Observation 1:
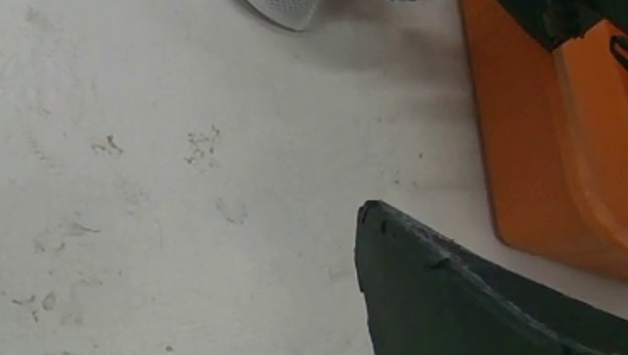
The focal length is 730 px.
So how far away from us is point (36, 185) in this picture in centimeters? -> roughly 40.3 cm
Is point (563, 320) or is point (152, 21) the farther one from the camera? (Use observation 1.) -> point (152, 21)
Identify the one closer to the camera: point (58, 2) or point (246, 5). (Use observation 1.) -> point (58, 2)
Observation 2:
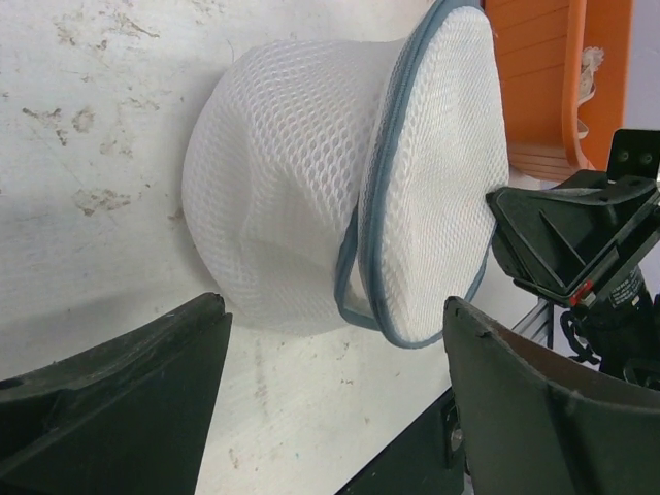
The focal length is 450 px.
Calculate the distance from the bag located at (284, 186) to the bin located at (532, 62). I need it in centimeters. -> roughly 34.4 cm
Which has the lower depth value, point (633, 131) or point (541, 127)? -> point (633, 131)
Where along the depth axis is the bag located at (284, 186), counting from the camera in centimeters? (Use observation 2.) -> roughly 16.4 cm
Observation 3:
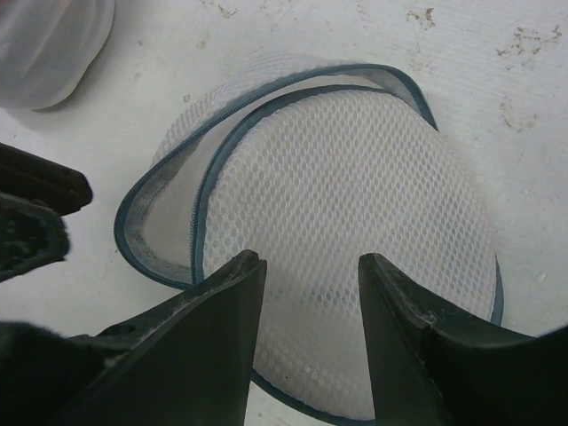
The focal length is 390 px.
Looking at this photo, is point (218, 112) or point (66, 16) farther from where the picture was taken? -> point (66, 16)
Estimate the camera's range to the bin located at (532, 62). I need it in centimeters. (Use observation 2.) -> roughly 40.0 cm
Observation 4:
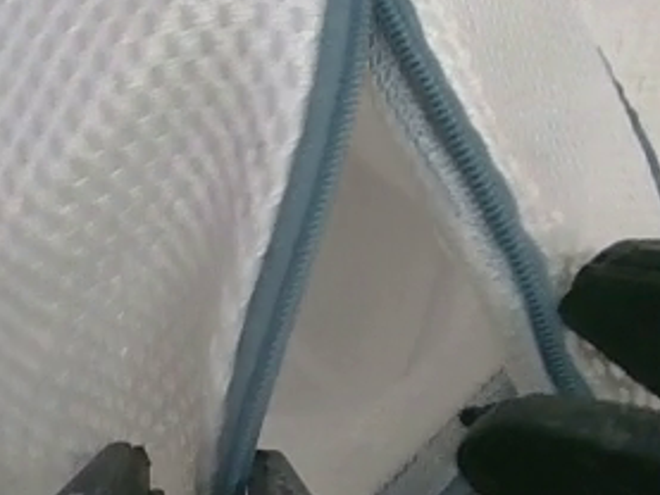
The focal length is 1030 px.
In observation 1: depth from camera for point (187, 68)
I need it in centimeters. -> roughly 50.1 cm
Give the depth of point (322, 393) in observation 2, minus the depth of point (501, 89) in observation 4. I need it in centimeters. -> 15.9 cm
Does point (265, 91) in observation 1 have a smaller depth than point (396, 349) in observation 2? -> nope
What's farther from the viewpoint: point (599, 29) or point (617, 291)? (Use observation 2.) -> point (599, 29)
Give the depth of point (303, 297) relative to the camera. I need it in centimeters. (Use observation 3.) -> roughly 15.9 cm
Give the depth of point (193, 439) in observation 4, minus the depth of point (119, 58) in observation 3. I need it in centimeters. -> -21.6 cm
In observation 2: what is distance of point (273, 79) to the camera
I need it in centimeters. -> roughly 17.7 cm
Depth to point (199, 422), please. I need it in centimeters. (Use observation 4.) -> roughly 13.2 cm
